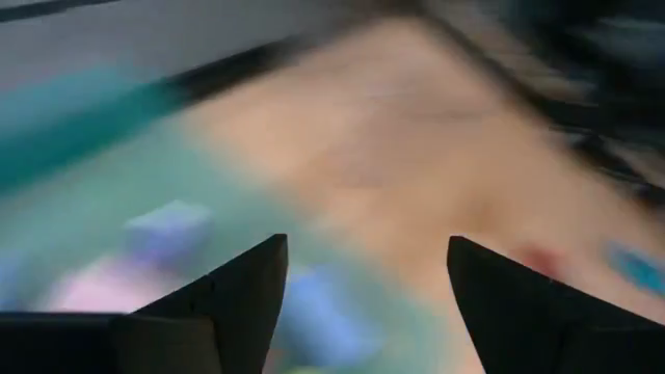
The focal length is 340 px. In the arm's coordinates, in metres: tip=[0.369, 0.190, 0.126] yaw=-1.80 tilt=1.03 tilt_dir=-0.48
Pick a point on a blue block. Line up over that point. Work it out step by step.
Blue block: pixel (334, 339)
Spot straight below the gripper: (269, 340)
Error right in the image ≈ 0.025 m
Error up in the image ≈ -0.006 m
Image right, in the arm's axes = (cos(yaw), sin(yaw)) = (cos(-1.80), sin(-1.80)) = (-0.227, -0.974)
Image up, in the arm's axes = (-sin(yaw), cos(yaw)) = (0.974, -0.227)
Move = error right · image right + error up · image up = 0.025 · (-0.227, -0.974) + (-0.006) · (0.974, -0.227) = (-0.012, -0.023) m
Target = tip + move = (0.369, 0.190) + (-0.012, -0.023) = (0.357, 0.167) m
Length of the move = √((-0.012)² + (-0.023)²) = 0.026 m
Lined up to begin with (within 0.02 m)? 0.026 ≥ 0.02, so no
